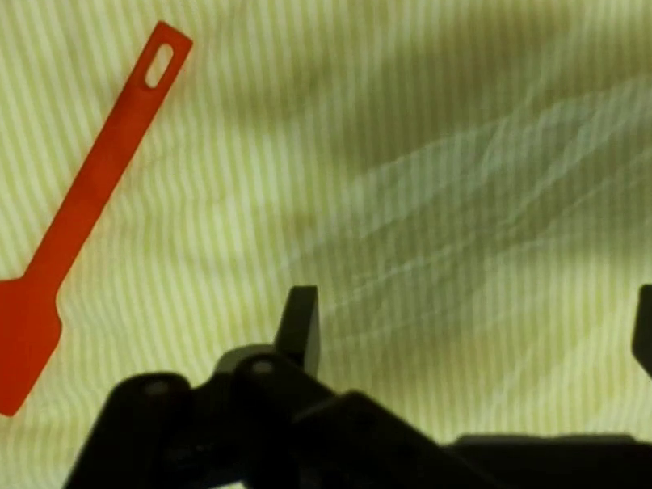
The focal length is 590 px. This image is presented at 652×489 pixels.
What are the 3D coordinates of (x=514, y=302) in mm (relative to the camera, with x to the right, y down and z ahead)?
(117, 36, 360)

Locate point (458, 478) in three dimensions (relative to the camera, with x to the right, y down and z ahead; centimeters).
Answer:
(1.7, 3.0, 7.7)

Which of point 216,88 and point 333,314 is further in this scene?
point 333,314

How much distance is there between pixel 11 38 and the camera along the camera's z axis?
12.77 inches

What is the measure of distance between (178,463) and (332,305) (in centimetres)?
25.7

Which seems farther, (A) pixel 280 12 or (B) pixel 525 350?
(B) pixel 525 350

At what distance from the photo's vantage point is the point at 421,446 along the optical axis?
0.09m

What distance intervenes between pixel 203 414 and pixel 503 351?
292 mm

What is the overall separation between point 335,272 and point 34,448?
22.2 centimetres

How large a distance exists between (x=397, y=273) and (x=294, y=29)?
151 mm

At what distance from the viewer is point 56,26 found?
32.2cm

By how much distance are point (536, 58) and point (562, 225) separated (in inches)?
3.90

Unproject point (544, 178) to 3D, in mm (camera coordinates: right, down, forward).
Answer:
(129, -39, 339)

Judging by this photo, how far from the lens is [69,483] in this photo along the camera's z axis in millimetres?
90

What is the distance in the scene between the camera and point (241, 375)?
11.5 centimetres

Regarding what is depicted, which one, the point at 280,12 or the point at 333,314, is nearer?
the point at 280,12

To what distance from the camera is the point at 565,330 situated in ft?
1.19

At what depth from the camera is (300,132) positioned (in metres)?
0.34

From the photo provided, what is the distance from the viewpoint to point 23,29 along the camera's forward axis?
0.32 m

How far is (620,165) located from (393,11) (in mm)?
158

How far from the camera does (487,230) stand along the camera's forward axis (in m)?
0.35
